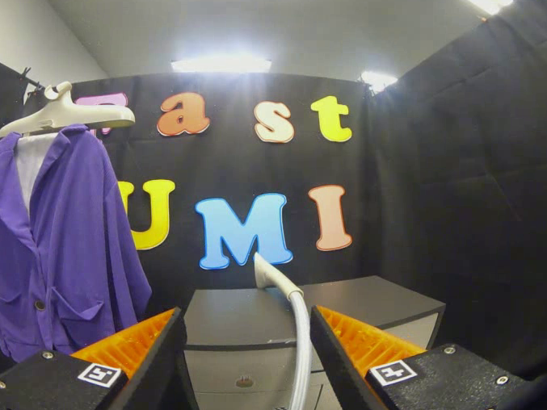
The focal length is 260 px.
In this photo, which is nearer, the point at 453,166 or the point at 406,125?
the point at 453,166

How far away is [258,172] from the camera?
3.439 feet

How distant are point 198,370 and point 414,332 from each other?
384mm

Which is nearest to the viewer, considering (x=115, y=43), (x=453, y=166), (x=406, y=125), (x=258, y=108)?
(x=453, y=166)

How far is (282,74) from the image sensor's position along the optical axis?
116.9 centimetres

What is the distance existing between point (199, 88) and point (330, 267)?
3.482 feet

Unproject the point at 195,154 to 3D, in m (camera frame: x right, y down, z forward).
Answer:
(-0.308, -0.233, 1.012)

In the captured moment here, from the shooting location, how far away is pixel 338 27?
2093 mm

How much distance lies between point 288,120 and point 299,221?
0.509m

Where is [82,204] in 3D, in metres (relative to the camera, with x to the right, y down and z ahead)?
(-0.326, 0.001, 0.369)

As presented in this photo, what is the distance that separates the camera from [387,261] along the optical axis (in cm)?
95.8

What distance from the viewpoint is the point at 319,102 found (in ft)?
3.812

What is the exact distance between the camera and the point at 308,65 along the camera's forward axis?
2.903 m

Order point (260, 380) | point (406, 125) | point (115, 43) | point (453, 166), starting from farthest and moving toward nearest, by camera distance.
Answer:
1. point (115, 43)
2. point (406, 125)
3. point (453, 166)
4. point (260, 380)

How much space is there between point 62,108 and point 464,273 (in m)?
1.180

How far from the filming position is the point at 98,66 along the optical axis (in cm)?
232.7

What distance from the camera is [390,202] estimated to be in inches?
39.55

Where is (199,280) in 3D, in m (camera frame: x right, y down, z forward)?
(-0.269, 0.325, 0.925)

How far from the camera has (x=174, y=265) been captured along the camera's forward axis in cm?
91.4

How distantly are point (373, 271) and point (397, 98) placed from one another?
863mm

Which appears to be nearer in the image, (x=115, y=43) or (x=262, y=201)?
(x=262, y=201)

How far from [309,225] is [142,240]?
649mm

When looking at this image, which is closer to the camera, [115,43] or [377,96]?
[377,96]
